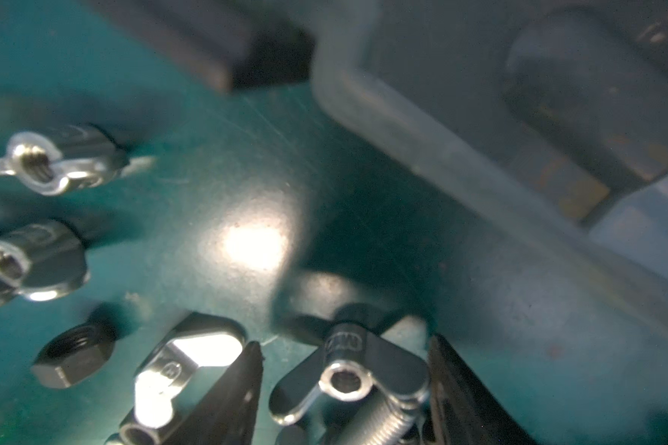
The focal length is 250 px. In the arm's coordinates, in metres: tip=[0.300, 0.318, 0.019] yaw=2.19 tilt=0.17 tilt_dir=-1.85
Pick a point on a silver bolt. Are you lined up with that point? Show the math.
Silver bolt: at (377, 431)
Going straight down, the gripper lands at: (335, 362)
Gap right in the image ≈ 0.016 m
Gap up in the image ≈ -0.020 m
Image right, in the arm's axes = (cos(yaw), sin(yaw)) = (cos(2.19), sin(2.19)) = (-0.580, 0.814)
Image up, in the arm's axes = (-sin(yaw), cos(yaw)) = (-0.814, -0.580)
Move = gap right × image right + gap up × image up = 0.016 × (-0.580, 0.814) + (-0.020) × (-0.814, -0.580) = (0.007, 0.025) m
Goal = tip + move = (0.300, 0.318) + (0.007, 0.025) = (0.307, 0.343) m
Length of the move = √(0.007² + 0.025²) = 0.026 m
Lined up (within 0.02 m)? 0.026 ≥ 0.02, so no
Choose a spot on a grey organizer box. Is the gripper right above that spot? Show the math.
Grey organizer box: at (482, 165)
Going straight down, the gripper lands at: (335, 362)
Gap right in the image ≈ 0.042 m
Gap up in the image ≈ 0.069 m
Image right, in the arm's axes = (cos(yaw), sin(yaw)) = (cos(2.19), sin(2.19)) = (-0.580, 0.814)
Image up, in the arm's axes = (-sin(yaw), cos(yaw)) = (-0.814, -0.580)
Move = gap right × image right + gap up × image up = 0.042 × (-0.580, 0.814) + 0.069 × (-0.814, -0.580) = (-0.081, -0.006) m
Goal = tip + move = (0.300, 0.318) + (-0.081, -0.006) = (0.219, 0.312) m
Length of the move = √((-0.081)² + (-0.006)²) = 0.081 m
Lined up (within 0.02 m)? 0.081 ≥ 0.02, so no
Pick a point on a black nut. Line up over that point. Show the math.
Black nut: at (72, 361)
Going straight down, the gripper lands at: (335, 362)
Gap right in the image ≈ -0.103 m
Gap up in the image ≈ -0.005 m
Image right, in the arm's axes = (cos(yaw), sin(yaw)) = (cos(2.19), sin(2.19)) = (-0.580, 0.814)
Image up, in the arm's axes = (-sin(yaw), cos(yaw)) = (-0.814, -0.580)
Move = gap right × image right + gap up × image up = -0.103 × (-0.580, 0.814) + (-0.005) × (-0.814, -0.580) = (0.064, -0.081) m
Goal = tip + move = (0.300, 0.318) + (0.064, -0.081) = (0.364, 0.237) m
Length of the move = √(0.064² + (-0.081)²) = 0.103 m
Lined up already (within 0.02 m)? 0.103 ≥ 0.02, so no
